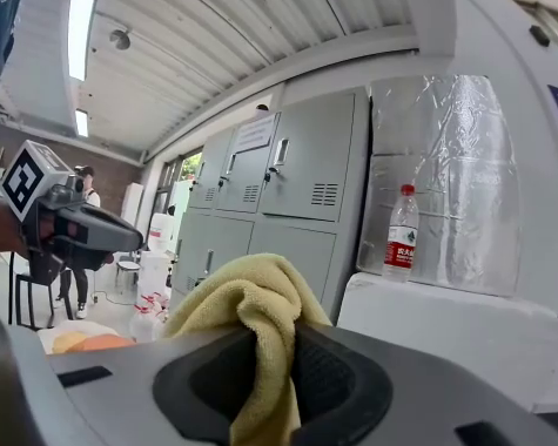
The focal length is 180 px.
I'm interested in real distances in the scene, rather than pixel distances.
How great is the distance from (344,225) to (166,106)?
3158 millimetres

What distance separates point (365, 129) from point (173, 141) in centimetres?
364.6

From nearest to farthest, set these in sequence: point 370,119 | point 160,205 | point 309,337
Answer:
point 309,337
point 370,119
point 160,205

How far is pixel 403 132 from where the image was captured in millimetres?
441

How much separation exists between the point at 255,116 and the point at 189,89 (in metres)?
1.960

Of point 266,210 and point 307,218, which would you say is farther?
point 266,210

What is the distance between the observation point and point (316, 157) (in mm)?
509

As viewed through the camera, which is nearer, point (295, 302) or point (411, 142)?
point (295, 302)

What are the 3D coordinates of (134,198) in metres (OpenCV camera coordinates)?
(-3.331, -0.596, 3.438)

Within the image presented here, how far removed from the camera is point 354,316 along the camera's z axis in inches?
12.27

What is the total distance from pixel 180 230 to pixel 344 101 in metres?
0.979

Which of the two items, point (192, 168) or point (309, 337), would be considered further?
point (192, 168)

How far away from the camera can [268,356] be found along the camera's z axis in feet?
0.281

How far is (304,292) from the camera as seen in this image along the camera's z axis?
10.5 centimetres

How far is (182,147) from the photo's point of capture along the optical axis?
294.0 cm

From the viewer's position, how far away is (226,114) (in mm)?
1898

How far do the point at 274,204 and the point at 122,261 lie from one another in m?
3.389

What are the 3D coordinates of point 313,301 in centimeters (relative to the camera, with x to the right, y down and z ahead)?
(2.2, 4.9, 10.5)

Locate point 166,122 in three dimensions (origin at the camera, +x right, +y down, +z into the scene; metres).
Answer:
(-2.020, -1.838, 2.676)

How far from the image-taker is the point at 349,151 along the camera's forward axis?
1.496 ft

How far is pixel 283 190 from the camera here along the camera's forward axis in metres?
0.555

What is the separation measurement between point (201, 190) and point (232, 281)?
911 mm

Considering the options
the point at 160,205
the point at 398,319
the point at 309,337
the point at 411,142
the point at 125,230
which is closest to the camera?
the point at 309,337
